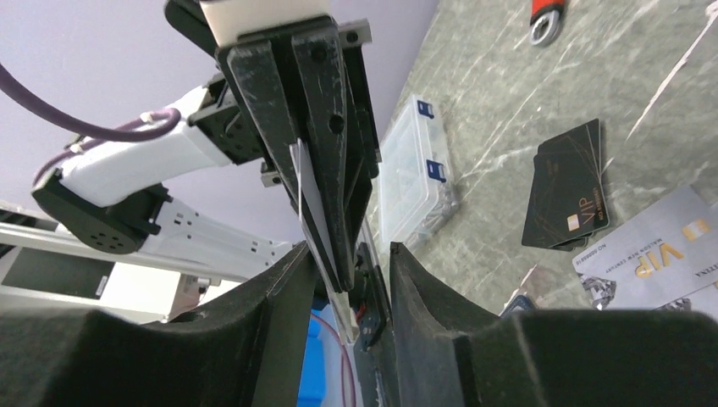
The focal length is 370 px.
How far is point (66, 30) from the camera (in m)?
0.608
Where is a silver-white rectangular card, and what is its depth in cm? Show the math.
Pixel: (649, 264)
Endpoints: (628, 220), (679, 297)
Span in the image = sqrt((679 - 628)**2 + (297 - 220)**2) = 92 px
True span ~ 5.3 cm
Depth = focal length * true span / span in the image = 370 * 5.3 / 92 = 21.3 cm
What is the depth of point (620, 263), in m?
0.232
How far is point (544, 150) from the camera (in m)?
0.316
